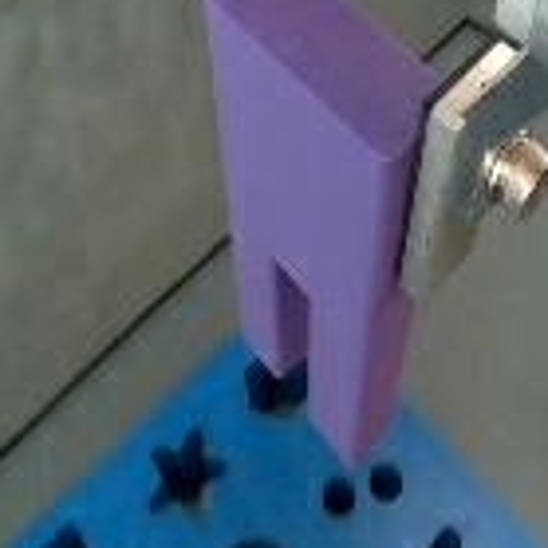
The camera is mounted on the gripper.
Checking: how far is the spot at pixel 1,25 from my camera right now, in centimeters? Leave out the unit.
43.2

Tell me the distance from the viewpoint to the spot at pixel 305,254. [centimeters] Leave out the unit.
15.5

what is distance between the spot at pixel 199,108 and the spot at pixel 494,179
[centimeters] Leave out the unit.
40.9

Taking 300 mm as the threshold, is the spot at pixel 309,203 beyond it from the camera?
No.

